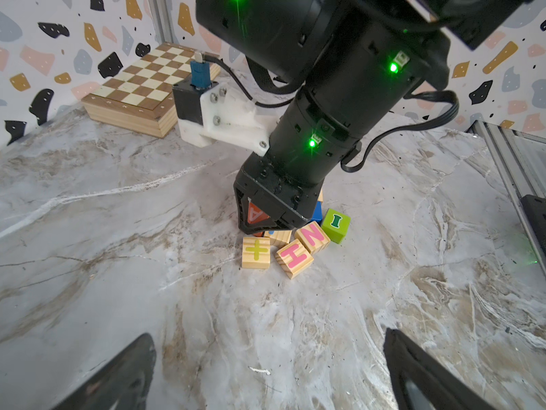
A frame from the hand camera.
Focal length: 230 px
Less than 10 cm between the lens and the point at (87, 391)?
yep
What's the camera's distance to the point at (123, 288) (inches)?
8.5
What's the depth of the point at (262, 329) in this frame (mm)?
210
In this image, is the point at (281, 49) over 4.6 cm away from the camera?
yep
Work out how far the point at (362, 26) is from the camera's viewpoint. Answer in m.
0.116
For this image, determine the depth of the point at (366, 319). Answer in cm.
22.8
